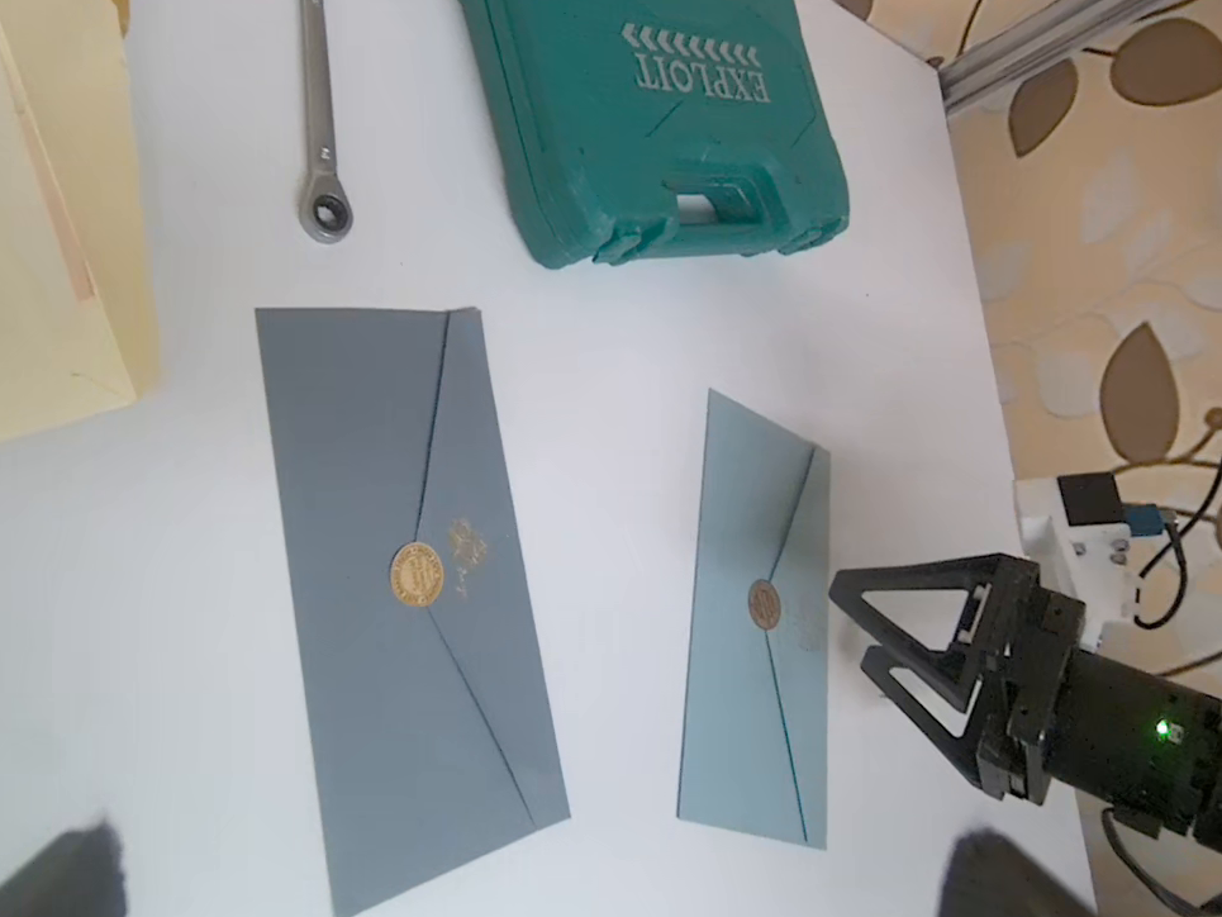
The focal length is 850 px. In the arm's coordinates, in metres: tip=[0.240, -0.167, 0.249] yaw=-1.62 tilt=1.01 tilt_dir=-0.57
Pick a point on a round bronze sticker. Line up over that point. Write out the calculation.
Round bronze sticker: at (415, 575)
Where the gripper would land: (72, 788)
Error right in the picture ≈ 0.118 m
Error up in the picture ≈ 0.073 m
Picture right, in the arm's axes = (cos(yaw), sin(yaw)) = (cos(-1.62), sin(-1.62)) = (-0.049, -0.999)
Picture up, in the arm's axes = (-sin(yaw), cos(yaw)) = (0.999, -0.049)
Move = error right × picture right + error up × picture up = 0.118 × (-0.049, -0.999) + 0.073 × (0.999, -0.049) = (0.067, -0.121) m
Target = tip + move = (0.240, -0.167) + (0.067, -0.121) = (0.307, -0.288) m
Length of the move = √(0.067² + (-0.121)²) = 0.138 m
Lined up before moving (within 0.02 m)? 0.138 ≥ 0.02, so no
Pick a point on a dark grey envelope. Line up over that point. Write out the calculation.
Dark grey envelope: at (424, 687)
Where the gripper would land: (72, 788)
Error right in the picture ≈ 0.125 m
Error up in the picture ≈ 0.031 m
Picture right, in the arm's axes = (cos(yaw), sin(yaw)) = (cos(-1.62), sin(-1.62)) = (-0.049, -0.999)
Picture up, in the arm's axes = (-sin(yaw), cos(yaw)) = (0.999, -0.049)
Move = error right × picture right + error up × picture up = 0.125 × (-0.049, -0.999) + 0.031 × (0.999, -0.049) = (0.025, -0.126) m
Target = tip + move = (0.240, -0.167) + (0.025, -0.126) = (0.265, -0.293) m
Length of the move = √(0.025² + (-0.126)²) = 0.128 m
Lined up before moving (within 0.02 m)? 0.128 ≥ 0.02, so no
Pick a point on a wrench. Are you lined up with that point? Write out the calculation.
Wrench: at (323, 195)
Where the gripper would land: (72, 788)
Error right in the picture ≈ 0.059 m
Error up in the picture ≈ 0.221 m
Picture right, in the arm's axes = (cos(yaw), sin(yaw)) = (cos(-1.62), sin(-1.62)) = (-0.049, -0.999)
Picture up, in the arm's axes = (-sin(yaw), cos(yaw)) = (0.999, -0.049)
Move = error right × picture right + error up × picture up = 0.059 × (-0.049, -0.999) + 0.221 × (0.999, -0.049) = (0.218, -0.070) m
Target = tip + move = (0.240, -0.167) + (0.218, -0.070) = (0.458, -0.237) m
Length of the move = √(0.218² + (-0.070)²) = 0.229 m
Lined up (within 0.02 m)? 0.229 ≥ 0.02, so no
